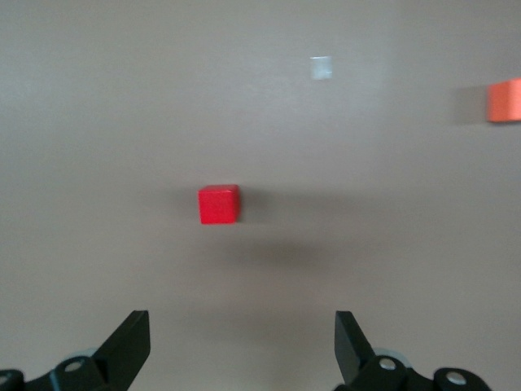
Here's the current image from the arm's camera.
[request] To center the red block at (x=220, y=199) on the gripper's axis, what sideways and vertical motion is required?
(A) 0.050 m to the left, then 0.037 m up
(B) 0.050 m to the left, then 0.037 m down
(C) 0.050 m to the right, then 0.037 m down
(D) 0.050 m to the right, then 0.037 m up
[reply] A
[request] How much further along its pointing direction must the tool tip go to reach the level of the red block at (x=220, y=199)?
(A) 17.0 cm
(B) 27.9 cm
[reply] B
